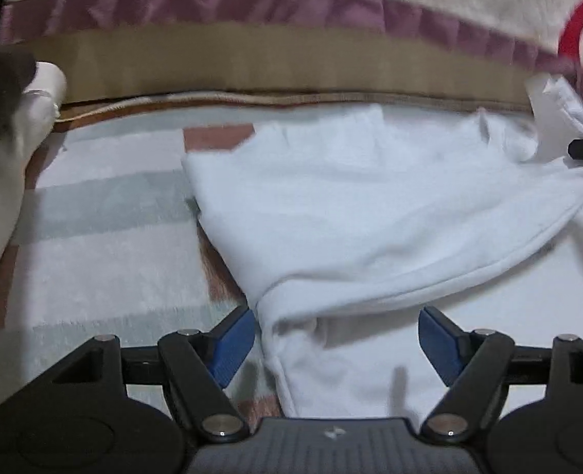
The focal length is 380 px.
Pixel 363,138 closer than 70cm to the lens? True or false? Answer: true
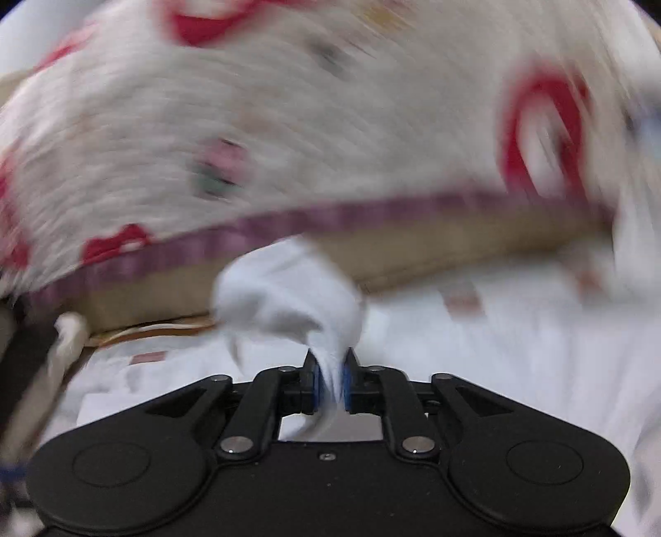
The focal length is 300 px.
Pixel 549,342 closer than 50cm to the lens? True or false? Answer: true
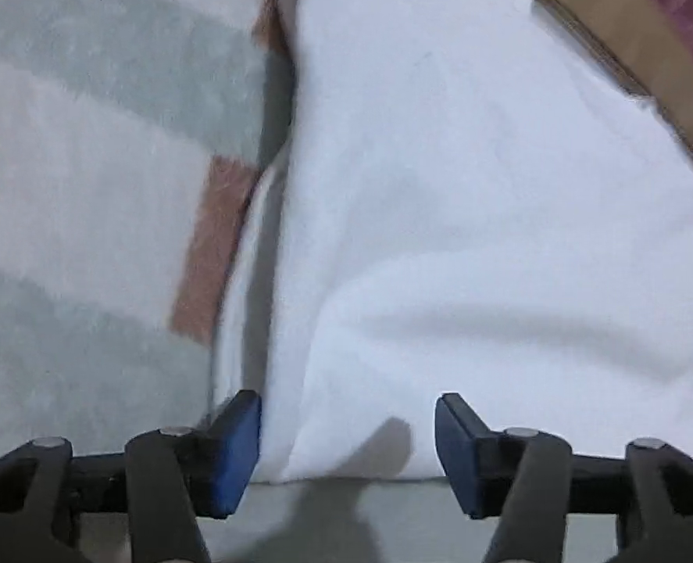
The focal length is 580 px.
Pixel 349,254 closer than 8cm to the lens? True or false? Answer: false
